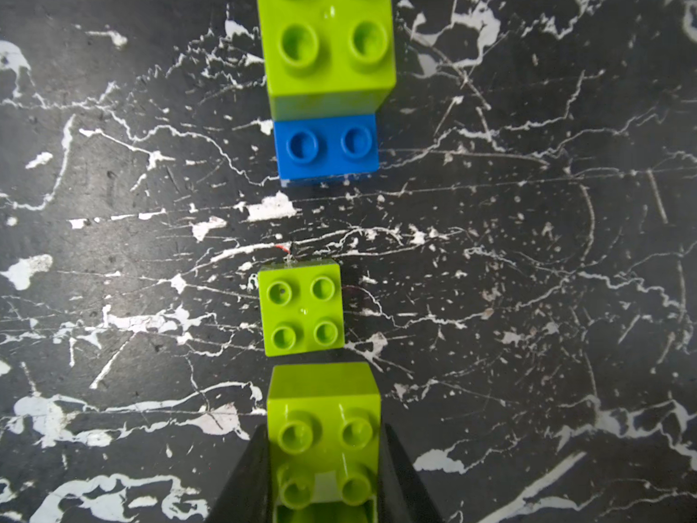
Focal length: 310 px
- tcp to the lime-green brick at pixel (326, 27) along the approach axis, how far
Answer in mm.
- 25 millimeters.
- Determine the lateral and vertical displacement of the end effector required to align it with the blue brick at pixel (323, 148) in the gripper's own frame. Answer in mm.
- Move 2 millimeters to the left and 76 millimeters up.
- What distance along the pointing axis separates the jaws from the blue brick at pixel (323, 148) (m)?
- 0.036 meters.
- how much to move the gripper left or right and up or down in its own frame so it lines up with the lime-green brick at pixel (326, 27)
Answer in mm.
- Left: 1 millimeter, up: 102 millimeters.
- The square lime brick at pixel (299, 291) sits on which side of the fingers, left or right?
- Left.
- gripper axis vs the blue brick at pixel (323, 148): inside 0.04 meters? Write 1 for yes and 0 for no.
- 0
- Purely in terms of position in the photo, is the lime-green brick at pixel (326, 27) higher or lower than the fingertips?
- The lime-green brick at pixel (326, 27) is higher in the photo.
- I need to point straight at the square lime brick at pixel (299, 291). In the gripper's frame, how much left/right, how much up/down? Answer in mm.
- Left: 12 millimeters, up: 27 millimeters.
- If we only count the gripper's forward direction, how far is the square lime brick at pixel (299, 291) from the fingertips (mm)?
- 38 millimeters.
